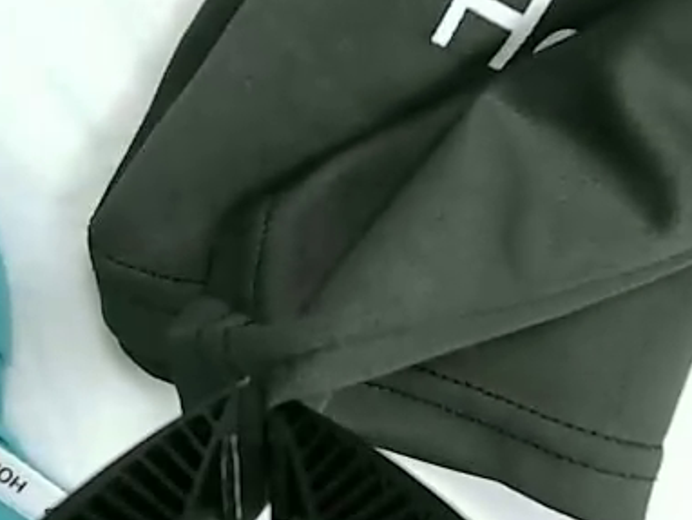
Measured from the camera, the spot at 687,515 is 180 mm away.
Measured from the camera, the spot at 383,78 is 149 mm away.
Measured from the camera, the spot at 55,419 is 180 mm away.
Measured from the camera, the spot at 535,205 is 136 mm away.
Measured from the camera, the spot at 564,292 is 139 mm away.
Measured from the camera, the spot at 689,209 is 134 mm away.
